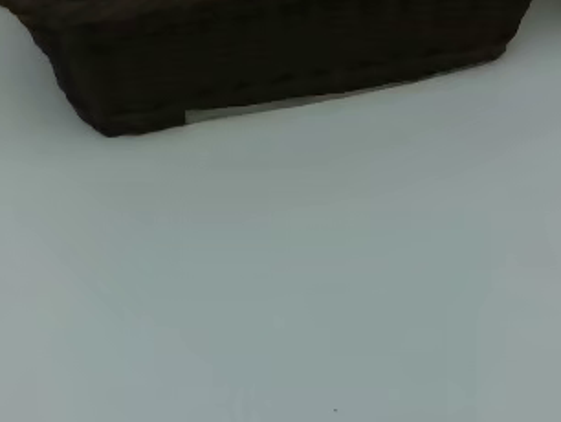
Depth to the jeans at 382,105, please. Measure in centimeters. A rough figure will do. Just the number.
not in frame
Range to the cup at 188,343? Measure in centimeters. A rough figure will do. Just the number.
not in frame
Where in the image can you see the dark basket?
288,32
